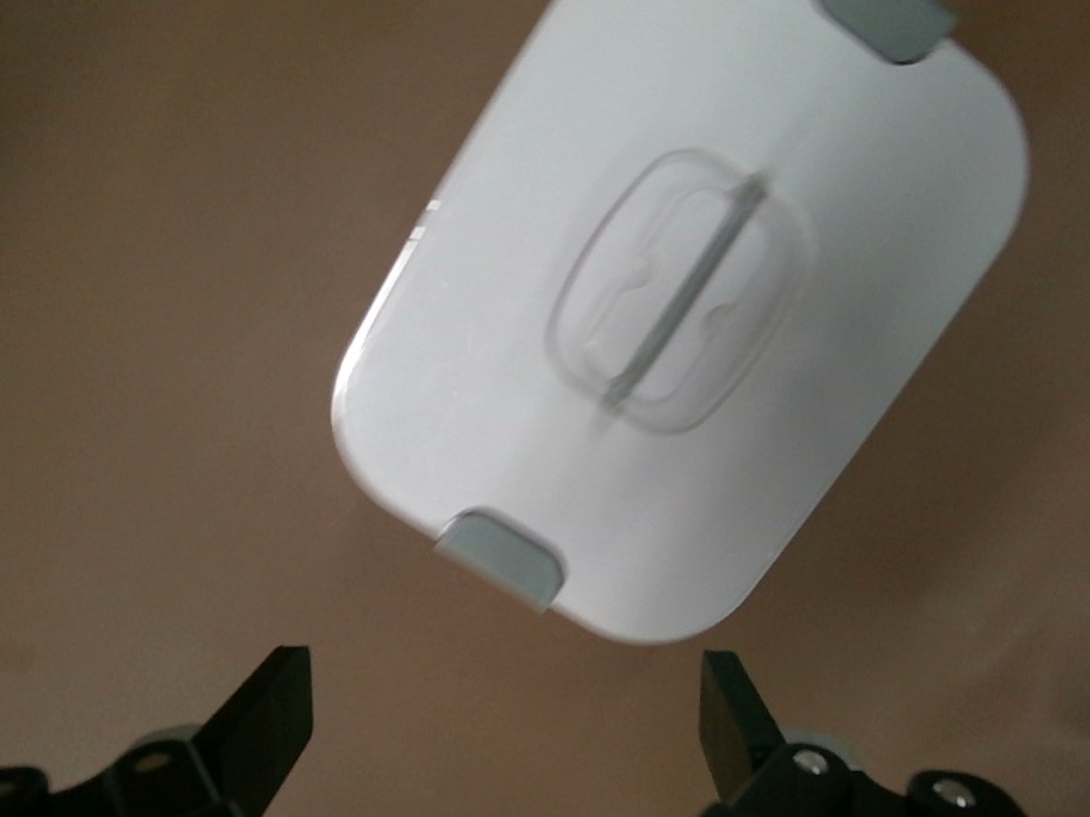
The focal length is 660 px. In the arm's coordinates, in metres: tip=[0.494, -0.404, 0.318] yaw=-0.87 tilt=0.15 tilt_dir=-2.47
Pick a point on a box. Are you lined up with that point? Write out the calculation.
Box: pixel (683, 342)
Spot straight below the gripper: (531, 459)
Offset right in the picture ≈ 0.076 m
Offset up in the picture ≈ 0.056 m
Picture right, in the arm's axes = (cos(yaw), sin(yaw)) = (cos(-0.87), sin(-0.87)) = (0.645, -0.764)
Picture up, in the arm's axes = (-sin(yaw), cos(yaw)) = (0.764, 0.645)
Move = offset right × picture right + offset up × picture up = 0.076 × (0.645, -0.764) + 0.056 × (0.764, 0.645) = (0.092, -0.022) m
Goal = tip + move = (0.494, -0.404) + (0.092, -0.022) = (0.586, -0.426) m
Distance to move = √(0.092² + (-0.022)²) = 0.095 m
Lined up (within 0.02 m)? 0.095 ≥ 0.02, so no
